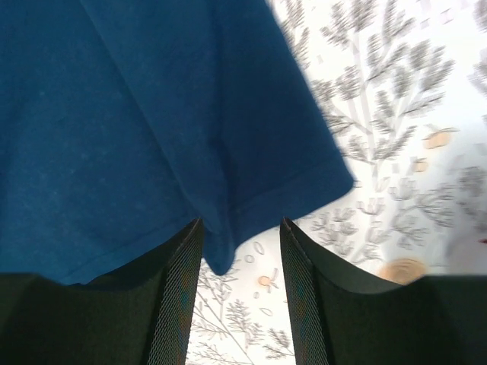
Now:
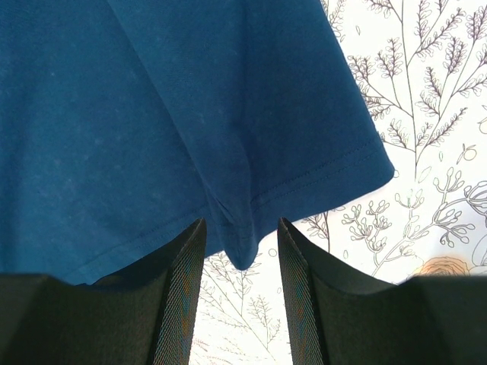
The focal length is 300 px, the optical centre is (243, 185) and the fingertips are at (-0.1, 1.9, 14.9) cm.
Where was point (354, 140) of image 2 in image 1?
[320, 154]
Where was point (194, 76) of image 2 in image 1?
[175, 99]
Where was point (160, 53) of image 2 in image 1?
[144, 78]
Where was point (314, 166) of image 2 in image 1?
[285, 179]
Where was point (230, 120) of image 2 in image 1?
[208, 138]
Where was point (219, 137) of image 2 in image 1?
[199, 153]
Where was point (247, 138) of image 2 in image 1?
[224, 154]
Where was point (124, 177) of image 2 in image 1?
[108, 190]
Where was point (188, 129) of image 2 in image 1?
[170, 146]
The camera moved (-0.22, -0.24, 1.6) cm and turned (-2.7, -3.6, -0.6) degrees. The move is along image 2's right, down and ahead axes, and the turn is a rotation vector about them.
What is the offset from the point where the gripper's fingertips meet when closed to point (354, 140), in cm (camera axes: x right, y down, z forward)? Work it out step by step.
Same point in image 1: (320, 154)
Lens distortion: small
Without the rotation = (320, 154) rotated by (2.7, 3.6, 0.6) degrees = (341, 140)
Disparity in x = 341 − 354 = -13 px
Pixels from centre = 341 − 243 = 98 px
Depth = (focal length × move right − pixels from centre × move ahead) / disparity = (300 × (-0.22) − 98 × 1.6) / (-13) = (-66 − 156.8) / (-13) = -222.8 / (-13) = 17.1 cm
Right of the camera = (x − centre x) × depth / focal length = (354 − 243) × 17.1 / 300 = 6.3 cm
Down from the camera = (y − centre y) × depth / focal length = (140 − 185) × 17.1 / 300 = -2.6 cm
Offset = (right, down, depth) − fingertips = (6.3, -2.6, 17.1) − (-0.1, 1.9, 14.9) = (6.4, -4.5, 2.2) cm
If I closed now, would that point be between the fingertips? no
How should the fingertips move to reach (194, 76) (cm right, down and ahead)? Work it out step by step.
Same point in image 1: (175, 99)
Lens distortion: small
Without the rotation = (175, 99) rotated by (2.7, 3.6, 0.6) degrees = (195, 84)
Disparity in y = 84 − 76 = 8 px, too small to triangulate
Estimated depth ≈ 14.6 cm
Right of the camera = (x − centre x) × depth / focal length = (194 − 243) × 14.6 / 300 = -2.4 cm
Down from the camera = (y − centre y) × depth / focal length = (76 − 185) × 14.6 / 300 = -5.3 cm
Offset = (right, down, depth) − fingertips = (-2.4, -5.3, 14.6) − (-0.1, 1.9, 14.9) = (-2.3, -7.2, -0.3) cm
If I closed now, would that point be between the fingertips? no
